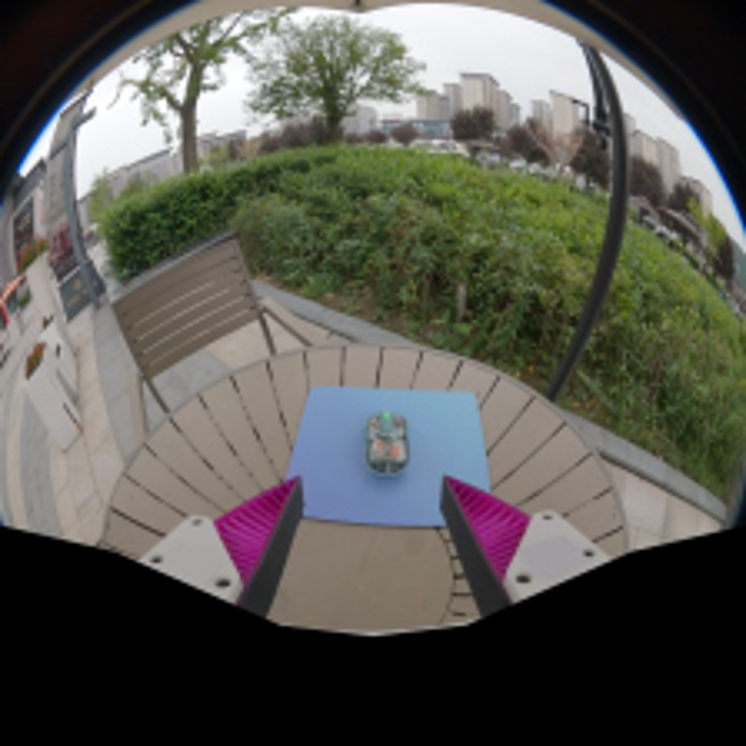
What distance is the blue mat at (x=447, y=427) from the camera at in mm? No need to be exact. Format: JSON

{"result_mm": 399}

